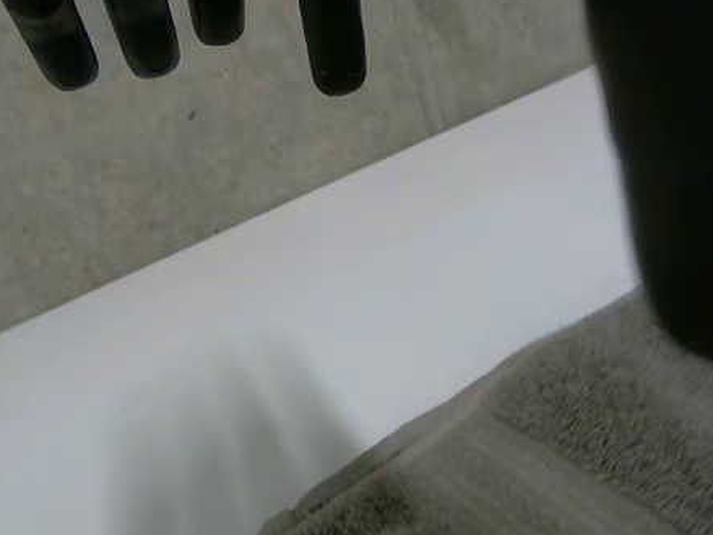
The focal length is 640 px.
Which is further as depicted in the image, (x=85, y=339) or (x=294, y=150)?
(x=294, y=150)

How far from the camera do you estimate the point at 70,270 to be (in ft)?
1.659

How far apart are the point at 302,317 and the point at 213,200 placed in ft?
0.664

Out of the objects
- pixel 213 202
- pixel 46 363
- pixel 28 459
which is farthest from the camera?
pixel 213 202

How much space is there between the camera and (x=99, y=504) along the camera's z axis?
0.288 meters

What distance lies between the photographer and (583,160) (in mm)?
449

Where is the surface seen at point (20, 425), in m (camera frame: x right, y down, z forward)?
(-0.196, 0.092, 0.367)

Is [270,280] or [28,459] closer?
[28,459]

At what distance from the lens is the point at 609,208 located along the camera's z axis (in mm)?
380

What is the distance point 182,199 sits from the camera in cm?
52.4

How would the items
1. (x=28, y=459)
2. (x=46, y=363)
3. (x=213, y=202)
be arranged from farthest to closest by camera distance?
1. (x=213, y=202)
2. (x=46, y=363)
3. (x=28, y=459)

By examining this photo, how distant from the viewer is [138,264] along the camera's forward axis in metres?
0.524

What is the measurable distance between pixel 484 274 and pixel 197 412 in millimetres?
171

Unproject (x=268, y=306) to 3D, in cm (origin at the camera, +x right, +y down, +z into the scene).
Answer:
(-5.5, 2.4, 39.8)

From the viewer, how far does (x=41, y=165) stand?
18.67 inches

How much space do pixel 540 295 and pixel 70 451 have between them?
25.5cm

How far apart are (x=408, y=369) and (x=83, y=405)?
0.632 feet

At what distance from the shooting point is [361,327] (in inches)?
13.61

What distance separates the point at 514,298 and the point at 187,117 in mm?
311

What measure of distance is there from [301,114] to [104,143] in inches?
6.39

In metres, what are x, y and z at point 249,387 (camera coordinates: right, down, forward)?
(-0.055, 0.062, 0.329)

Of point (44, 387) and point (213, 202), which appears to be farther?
point (213, 202)

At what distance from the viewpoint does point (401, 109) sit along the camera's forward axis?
57.7 centimetres
